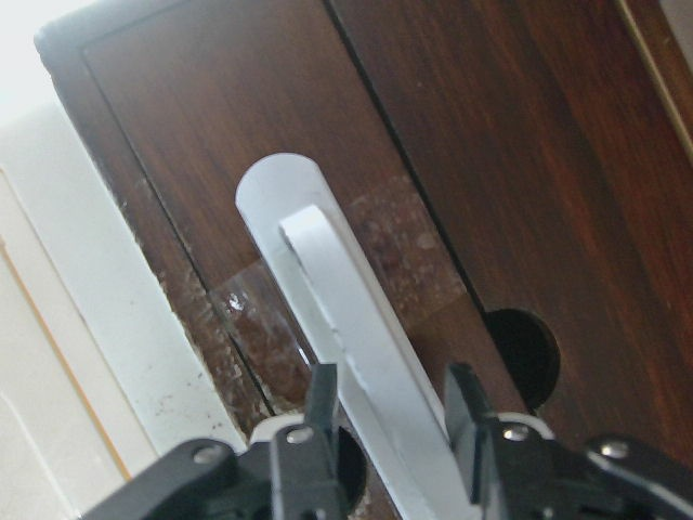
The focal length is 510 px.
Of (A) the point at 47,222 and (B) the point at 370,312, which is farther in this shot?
(A) the point at 47,222

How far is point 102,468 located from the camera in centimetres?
17.0

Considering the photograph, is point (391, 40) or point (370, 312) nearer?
point (370, 312)

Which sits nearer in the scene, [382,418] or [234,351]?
[382,418]

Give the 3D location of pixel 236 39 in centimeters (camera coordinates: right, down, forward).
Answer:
(-4.0, -7.3, 16.9)

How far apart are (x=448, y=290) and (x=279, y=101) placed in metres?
0.087

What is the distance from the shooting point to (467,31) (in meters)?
0.180

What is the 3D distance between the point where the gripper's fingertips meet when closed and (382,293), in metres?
0.029

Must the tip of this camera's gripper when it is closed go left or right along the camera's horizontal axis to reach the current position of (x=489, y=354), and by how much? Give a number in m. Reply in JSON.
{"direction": "right", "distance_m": 0.036}

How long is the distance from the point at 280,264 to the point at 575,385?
0.376 feet

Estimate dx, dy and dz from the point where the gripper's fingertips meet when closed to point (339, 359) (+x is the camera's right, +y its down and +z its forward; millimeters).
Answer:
(-17, -6, 3)

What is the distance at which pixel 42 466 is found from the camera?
16.8 centimetres

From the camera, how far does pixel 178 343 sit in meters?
0.173

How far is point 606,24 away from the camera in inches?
7.32

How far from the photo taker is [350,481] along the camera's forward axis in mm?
173

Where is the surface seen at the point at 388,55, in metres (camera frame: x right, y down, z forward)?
(0.011, -0.070, 0.176)

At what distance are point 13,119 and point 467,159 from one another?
0.154 metres

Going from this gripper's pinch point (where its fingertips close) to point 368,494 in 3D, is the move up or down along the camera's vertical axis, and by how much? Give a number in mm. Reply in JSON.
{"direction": "down", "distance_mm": 42}

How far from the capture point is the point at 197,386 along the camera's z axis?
0.570 feet

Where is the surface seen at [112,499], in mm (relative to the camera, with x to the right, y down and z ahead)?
(-43, 43, 89)

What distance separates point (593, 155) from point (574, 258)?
38 millimetres

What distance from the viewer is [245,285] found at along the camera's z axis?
0.168 metres

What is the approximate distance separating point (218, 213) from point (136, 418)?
0.246ft

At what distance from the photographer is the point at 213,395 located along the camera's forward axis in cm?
17.5

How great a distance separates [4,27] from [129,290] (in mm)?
99
